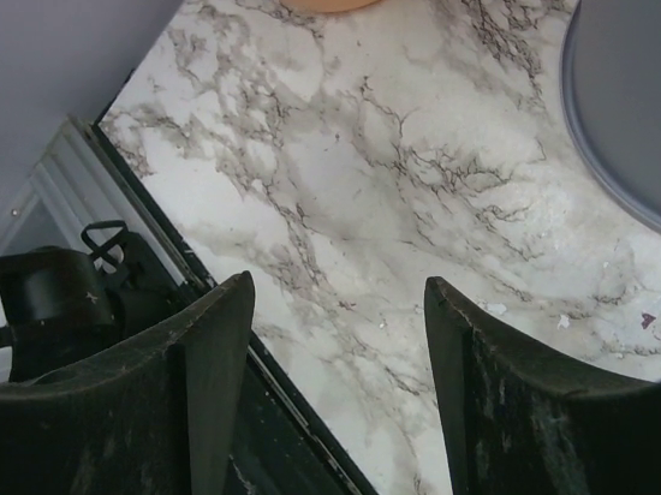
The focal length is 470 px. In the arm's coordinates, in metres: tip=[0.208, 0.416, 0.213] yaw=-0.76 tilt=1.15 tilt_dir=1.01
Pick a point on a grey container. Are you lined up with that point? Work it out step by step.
Grey container: at (648, 54)
Spot straight below the gripper: (468, 315)
Offset right in the image: about 0.106 m
Offset up in the image: about 0.091 m
Image right, in the arm's axes = (cos(yaw), sin(yaw)) = (cos(-0.76), sin(-0.76)) = (0.725, -0.689)
Image up, in the arm's axes = (-sin(yaw), cos(yaw)) = (0.689, 0.725)
Move = offset right * image right + offset up * image up = 0.106 * (0.725, -0.689) + 0.091 * (0.689, 0.725) = (0.140, -0.007) m
New position = tip + move = (0.208, 0.416) + (0.140, -0.007) = (0.348, 0.409) m
Distance to move = sqrt(0.140^2 + (-0.007)^2) = 0.140 m
Lined up (within 0.02 m)? 0.140 >= 0.02, so no
